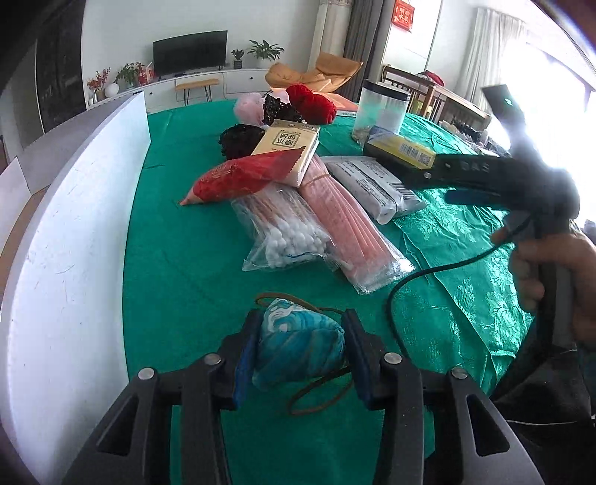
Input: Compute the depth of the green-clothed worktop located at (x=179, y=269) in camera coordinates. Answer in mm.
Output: Close to 159 mm.
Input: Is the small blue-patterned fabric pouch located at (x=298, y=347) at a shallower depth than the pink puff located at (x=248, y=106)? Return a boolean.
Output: true
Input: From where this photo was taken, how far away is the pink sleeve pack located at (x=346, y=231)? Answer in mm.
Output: Approximately 176 mm.
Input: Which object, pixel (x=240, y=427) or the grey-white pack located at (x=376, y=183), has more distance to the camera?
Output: It's the grey-white pack located at (x=376, y=183).
